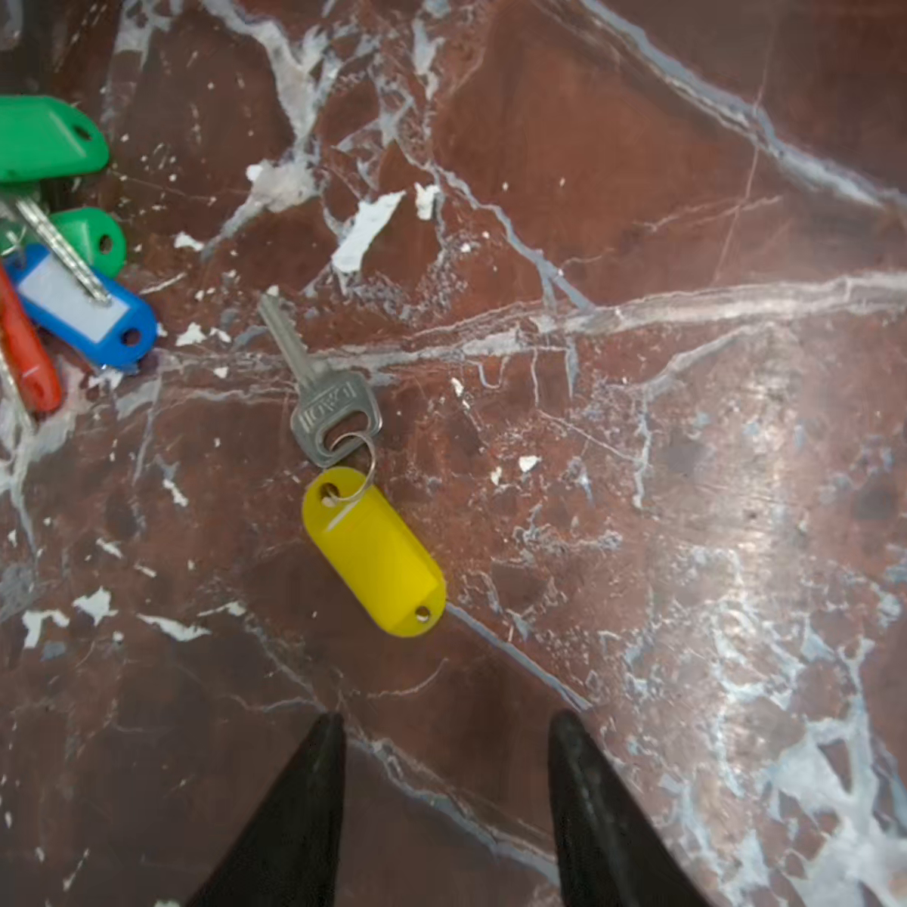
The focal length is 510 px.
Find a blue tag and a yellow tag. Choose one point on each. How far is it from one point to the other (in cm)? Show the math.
Blue tag: at (115, 332), depth ≈ 15.4 cm
Yellow tag: at (382, 561), depth ≈ 13.4 cm
Gap in the image plane ≈ 10.3 cm
Depth gap = 15.4 - 13.4 = 2.0 cm
Distance = √(gap in the image plane² + depth gap²) = √(10.3² + 2.0²) = 10.5 cm
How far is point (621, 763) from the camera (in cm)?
12.4
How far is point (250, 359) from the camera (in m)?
0.153
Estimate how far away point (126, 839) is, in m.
0.149
